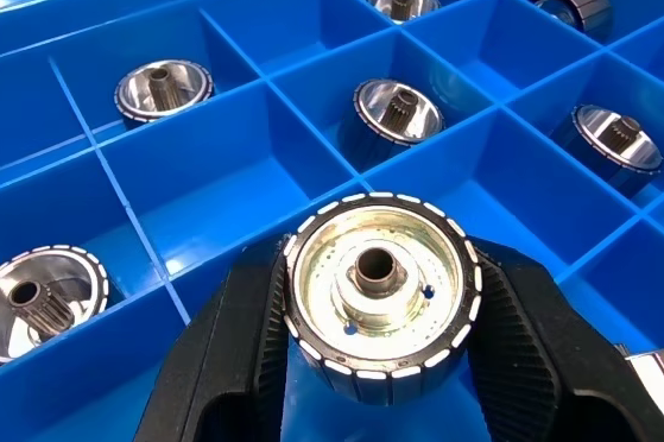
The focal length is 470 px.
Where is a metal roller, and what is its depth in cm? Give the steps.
Location: (385, 290)
Opposite edges: (381, 192), (385, 404)
Span in pixels = √((385 − 381)² + (404 − 192)²) = 212 px
Actual span ≈ 3.9 cm
Depth = focal length × actual span ÷ span in pixels = 470 × 3.9 ÷ 212 = 8.6 cm
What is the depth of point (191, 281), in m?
0.113
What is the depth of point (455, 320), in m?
0.079
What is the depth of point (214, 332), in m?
0.067
